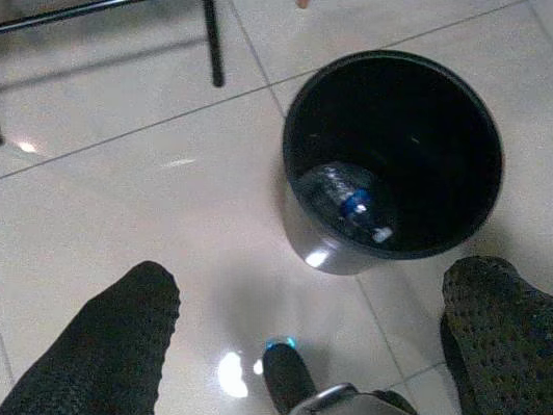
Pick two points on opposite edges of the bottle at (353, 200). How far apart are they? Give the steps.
Real size ~ 16.4 cm
Opposite edges: (318, 165), (390, 237)
Apparent size = sqrt((390 - 318)**2 + (237 - 165)**2) = 102 px
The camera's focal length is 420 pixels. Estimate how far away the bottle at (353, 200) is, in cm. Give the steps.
Distance from the camera = focal length * real size / apparent size = 420 * 16.4 / 102 = 67.5 cm
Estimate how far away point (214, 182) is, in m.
0.70
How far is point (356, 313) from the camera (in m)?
0.67
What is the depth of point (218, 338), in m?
0.65
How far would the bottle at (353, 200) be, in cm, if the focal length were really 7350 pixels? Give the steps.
Distance from the camera = focal length * real size / apparent size = 7350 * 16.4 / 102 = 1181.8 cm
